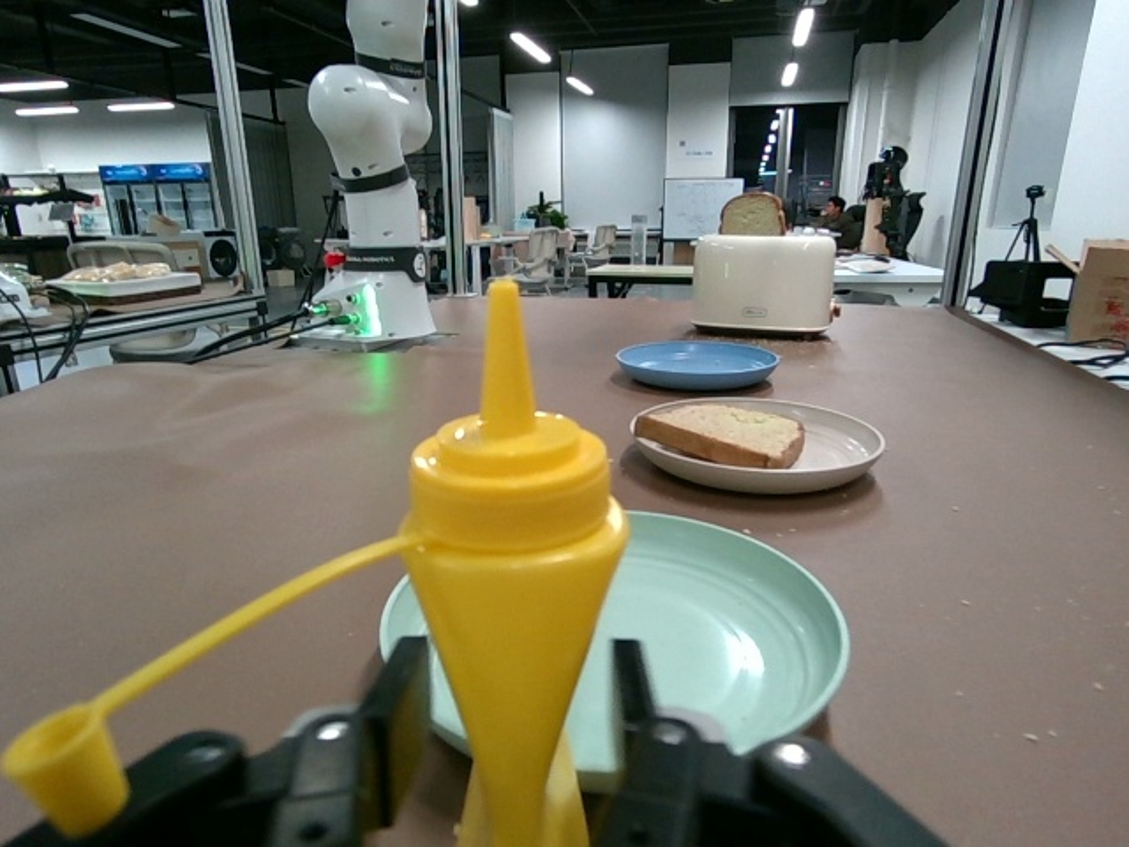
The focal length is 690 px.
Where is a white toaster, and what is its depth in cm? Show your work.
Location: (766, 283)
Endpoints: (694, 284), (833, 284)
Size in pixels = 833 - 694 = 139 px
Real size ~ 22.9 cm
Distance = focal length * real size / size in pixels = 690 * 22.9 / 139 = 113.7 cm
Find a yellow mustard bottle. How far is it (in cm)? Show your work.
Location: (515, 519)
Endpoints: (408, 563), (616, 563)
Size in pixels = 616 - 408 = 208 px
Real size ~ 3.5 cm
Distance = focal length * real size / size in pixels = 690 * 3.5 / 208 = 11.6 cm
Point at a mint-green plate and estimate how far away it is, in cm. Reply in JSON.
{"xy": [747, 644], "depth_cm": 30.8}
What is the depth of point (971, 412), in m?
0.701
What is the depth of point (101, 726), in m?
0.085
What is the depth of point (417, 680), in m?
0.143
